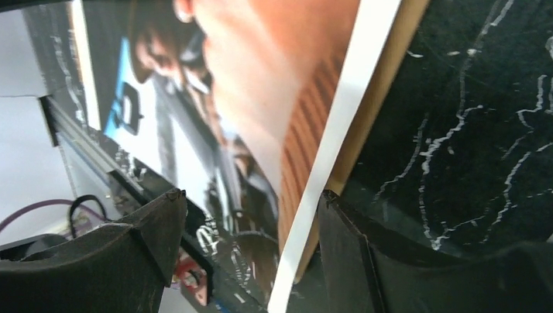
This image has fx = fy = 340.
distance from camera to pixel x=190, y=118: 9.3 inches
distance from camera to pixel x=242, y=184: 8.7 inches
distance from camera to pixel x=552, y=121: 4.1 inches
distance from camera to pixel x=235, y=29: 6.8 inches
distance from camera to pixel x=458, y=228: 5.4 inches
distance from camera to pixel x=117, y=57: 10.8 inches
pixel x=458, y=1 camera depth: 4.3 inches
